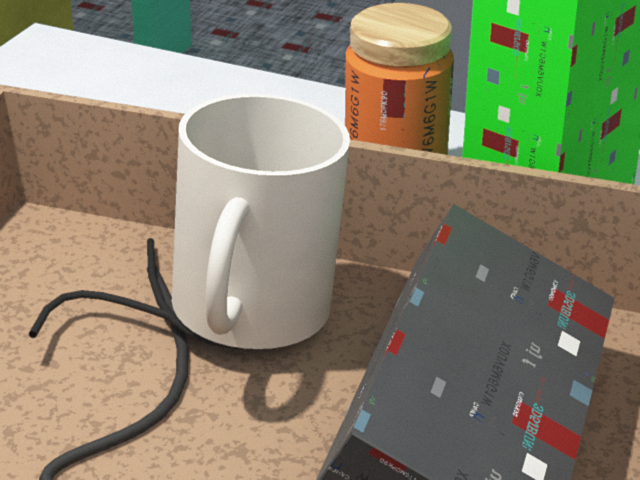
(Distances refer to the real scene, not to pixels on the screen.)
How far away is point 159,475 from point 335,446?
0.102m

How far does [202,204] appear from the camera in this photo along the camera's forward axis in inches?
26.24

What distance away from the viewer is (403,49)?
771 mm

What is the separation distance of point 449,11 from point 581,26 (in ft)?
5.801

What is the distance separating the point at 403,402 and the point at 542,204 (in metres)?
0.193

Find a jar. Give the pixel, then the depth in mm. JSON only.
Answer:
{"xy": [400, 77], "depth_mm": 778}

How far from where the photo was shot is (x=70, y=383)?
0.701m

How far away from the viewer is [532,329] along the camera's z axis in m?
0.652

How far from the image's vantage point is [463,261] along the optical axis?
26.24 inches

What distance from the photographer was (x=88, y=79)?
97.9 centimetres

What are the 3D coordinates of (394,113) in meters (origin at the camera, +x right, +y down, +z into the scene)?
(0.041, -0.069, 0.790)

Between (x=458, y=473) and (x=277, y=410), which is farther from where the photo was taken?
(x=277, y=410)

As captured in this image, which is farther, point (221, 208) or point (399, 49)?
point (399, 49)

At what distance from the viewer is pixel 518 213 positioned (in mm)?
743

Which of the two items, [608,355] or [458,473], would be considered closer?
[458,473]

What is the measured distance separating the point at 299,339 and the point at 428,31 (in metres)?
0.192

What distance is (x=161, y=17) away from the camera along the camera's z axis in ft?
9.659

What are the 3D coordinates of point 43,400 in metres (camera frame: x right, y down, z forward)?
(-0.133, 0.077, 0.690)
